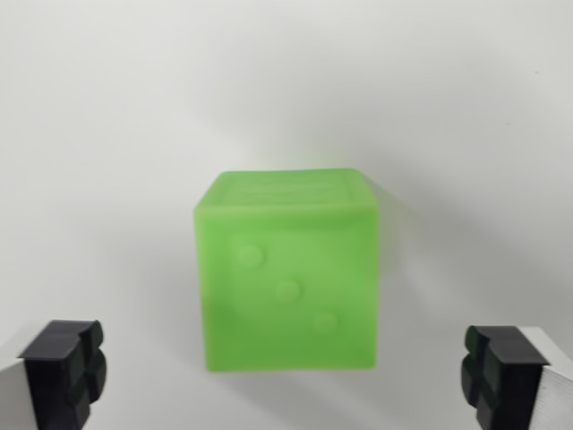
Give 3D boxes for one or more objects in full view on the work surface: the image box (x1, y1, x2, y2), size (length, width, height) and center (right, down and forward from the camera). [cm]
1. green cube: [194, 169, 379, 371], [5.3, 5.1, 5.3], [0.1, 1.4, 15.6] cm

